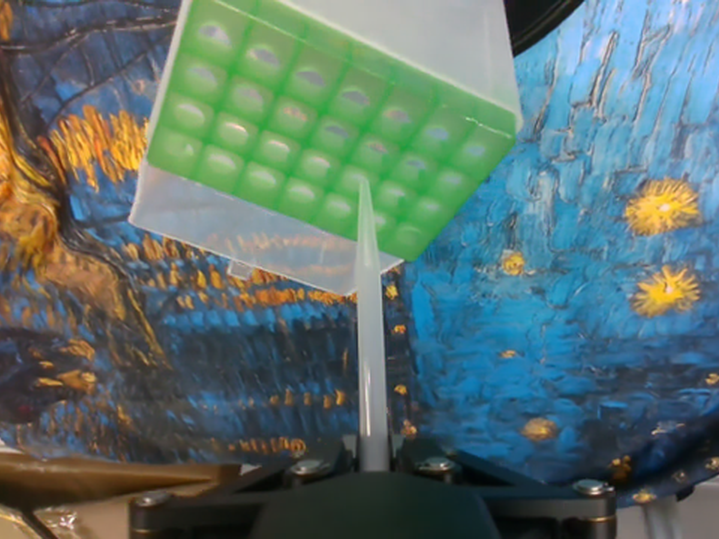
Q: Estimate the camera's range to pixel column 526, row 399.
[1] 118 cm [2] 210 cm [3] 66 cm [4] 376 cm
A: 3
Q: Estimate the camera's range to pixel column 653, row 228.
[1] 46 cm [2] 175 cm [3] 341 cm [4] 90 cm
A: 1
Q: Estimate the camera's range to pixel column 580, row 56.
[1] 36 cm [2] 23 cm [3] 57 cm
A: 1
Q: Estimate the camera's range to pixel column 402, row 225.
[1] 62 cm [2] 29 cm
A: 2
Q: Estimate the camera's range to pixel column 21, row 174.
[1] 77 cm [2] 46 cm [3] 127 cm [4] 28 cm
A: 2
Q: Estimate the camera's range to pixel column 498, row 331.
[1] 29 cm [2] 14 cm [3] 57 cm [4] 7 cm
A: 3
Q: What depth would a depth sensor at the camera report for pixel column 179, row 32?
[1] 23 cm [2] 46 cm
A: 1
